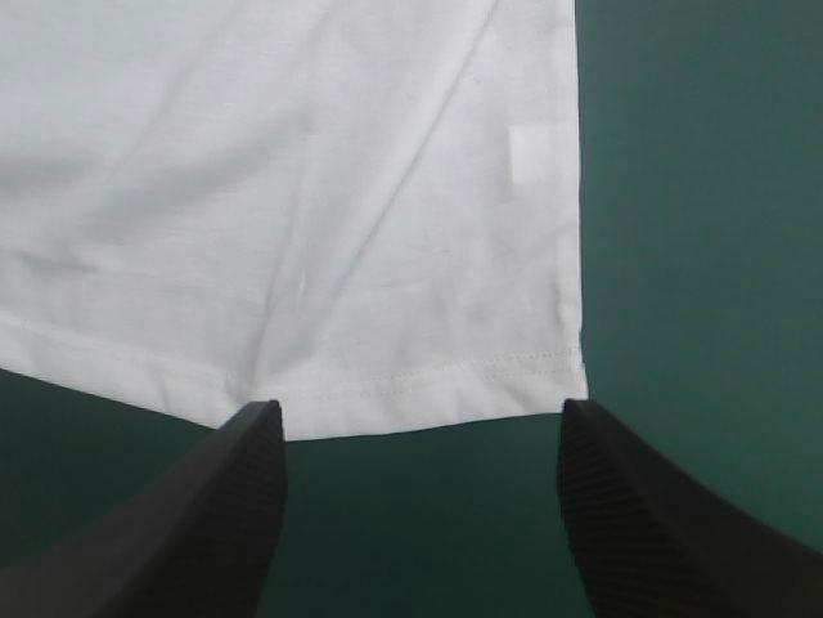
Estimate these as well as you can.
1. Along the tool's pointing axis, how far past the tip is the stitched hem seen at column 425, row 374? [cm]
roughly 10.6 centimetres
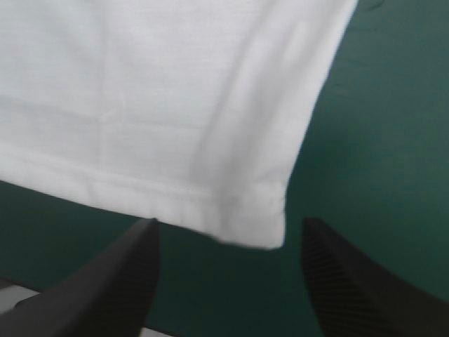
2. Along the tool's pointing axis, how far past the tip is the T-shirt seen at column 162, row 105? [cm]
roughly 7.8 centimetres
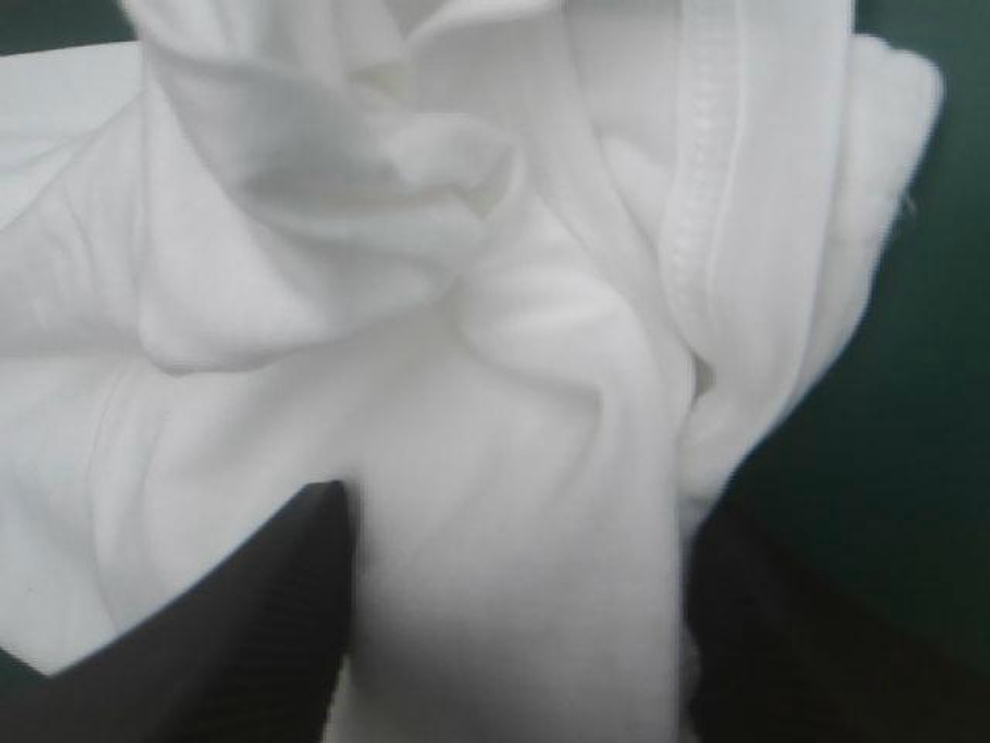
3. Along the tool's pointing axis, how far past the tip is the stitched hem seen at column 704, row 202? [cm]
roughly 0.6 centimetres
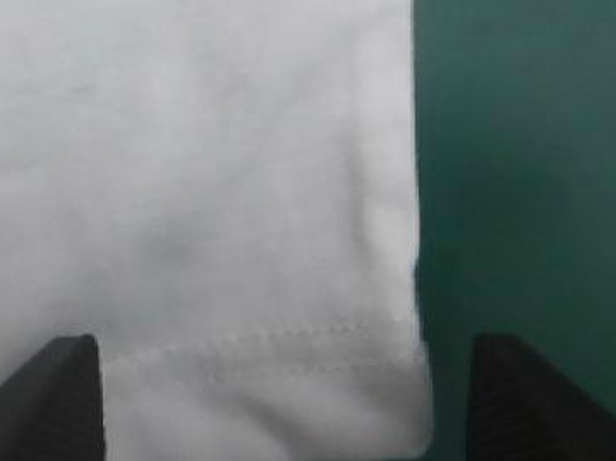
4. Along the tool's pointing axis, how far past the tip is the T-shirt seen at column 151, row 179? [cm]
roughly 1.9 centimetres
